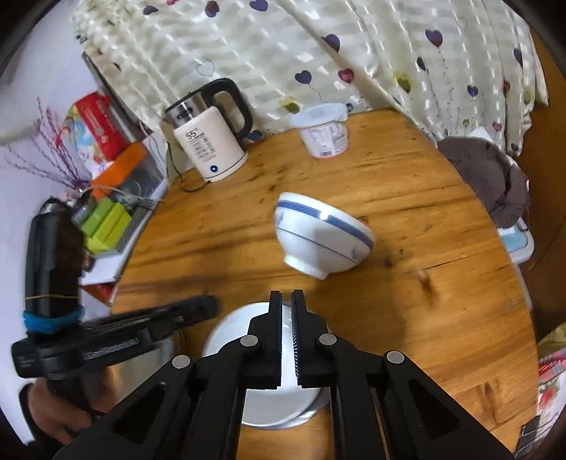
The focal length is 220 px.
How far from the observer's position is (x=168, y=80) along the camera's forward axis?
18.32 inches

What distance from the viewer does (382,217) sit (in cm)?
27.5

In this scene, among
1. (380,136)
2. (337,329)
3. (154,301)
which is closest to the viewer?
(337,329)

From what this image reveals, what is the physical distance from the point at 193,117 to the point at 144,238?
1.145 feet

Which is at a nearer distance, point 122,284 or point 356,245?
point 356,245

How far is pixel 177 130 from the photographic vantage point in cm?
44.0

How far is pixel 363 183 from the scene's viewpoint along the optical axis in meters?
0.330

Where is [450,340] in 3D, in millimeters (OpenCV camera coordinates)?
(164, 97, 150)

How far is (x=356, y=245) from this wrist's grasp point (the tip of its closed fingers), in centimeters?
9.0

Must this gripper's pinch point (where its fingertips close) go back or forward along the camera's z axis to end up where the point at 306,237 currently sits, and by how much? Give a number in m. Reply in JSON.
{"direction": "forward", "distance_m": 0.056}

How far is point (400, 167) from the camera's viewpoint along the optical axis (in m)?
0.321

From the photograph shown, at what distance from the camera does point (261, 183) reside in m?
0.445

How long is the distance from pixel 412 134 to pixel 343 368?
0.487m

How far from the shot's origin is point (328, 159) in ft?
1.350

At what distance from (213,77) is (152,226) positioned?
45.0cm

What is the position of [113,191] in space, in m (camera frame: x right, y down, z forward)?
(-0.607, -0.177, 0.593)

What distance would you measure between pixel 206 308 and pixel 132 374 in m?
0.260

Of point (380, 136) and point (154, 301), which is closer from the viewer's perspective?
point (154, 301)

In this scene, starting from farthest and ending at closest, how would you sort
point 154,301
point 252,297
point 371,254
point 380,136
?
point 380,136, point 154,301, point 252,297, point 371,254

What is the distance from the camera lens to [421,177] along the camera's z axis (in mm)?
289

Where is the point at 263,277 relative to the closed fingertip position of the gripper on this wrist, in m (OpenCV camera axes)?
(-0.027, 0.013, 0.161)

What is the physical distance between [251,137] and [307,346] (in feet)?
2.146

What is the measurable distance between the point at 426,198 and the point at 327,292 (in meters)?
0.198

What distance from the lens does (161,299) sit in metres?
0.344

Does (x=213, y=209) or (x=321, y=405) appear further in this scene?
(x=213, y=209)

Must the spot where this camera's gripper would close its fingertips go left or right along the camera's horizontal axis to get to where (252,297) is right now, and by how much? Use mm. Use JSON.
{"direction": "left", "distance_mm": 40}

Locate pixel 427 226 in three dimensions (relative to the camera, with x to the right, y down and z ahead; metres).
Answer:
(0.187, -0.019, 0.236)
